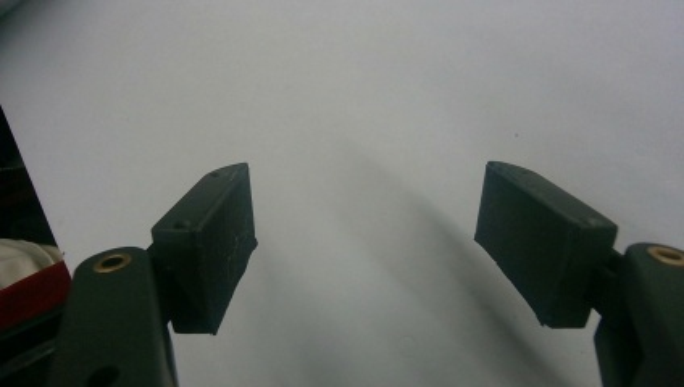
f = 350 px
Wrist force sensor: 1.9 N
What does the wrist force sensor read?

It reads 1.9 N.

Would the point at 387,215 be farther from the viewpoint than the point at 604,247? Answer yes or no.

Yes.

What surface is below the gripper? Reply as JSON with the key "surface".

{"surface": "plain white or light grey surface"}

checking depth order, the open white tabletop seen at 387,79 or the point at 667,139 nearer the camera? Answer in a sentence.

I'd say the point at 667,139.

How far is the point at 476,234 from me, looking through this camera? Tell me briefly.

About 0.121 metres from the camera.

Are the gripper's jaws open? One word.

Yes

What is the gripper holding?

The gripper isn't holding anything.

